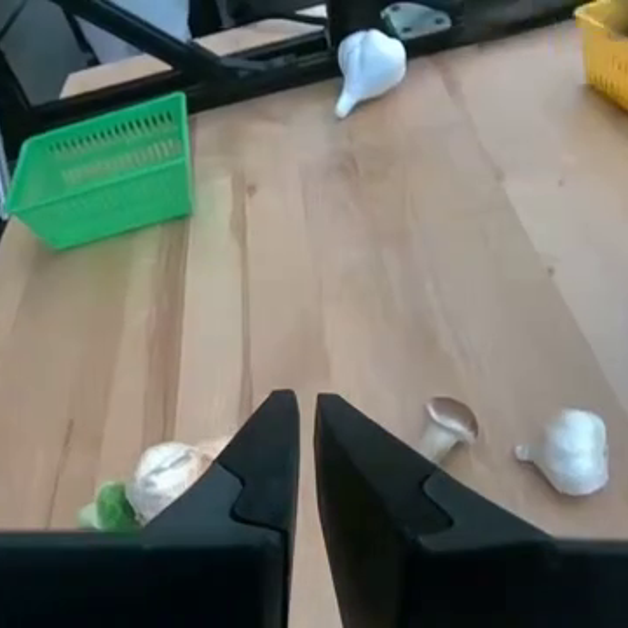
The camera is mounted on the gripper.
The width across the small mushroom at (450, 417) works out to 0.024 m.
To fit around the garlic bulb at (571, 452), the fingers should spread 0.032 m.
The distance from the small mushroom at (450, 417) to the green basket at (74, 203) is 0.318 m.
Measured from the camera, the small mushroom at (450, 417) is 0.274 m away.
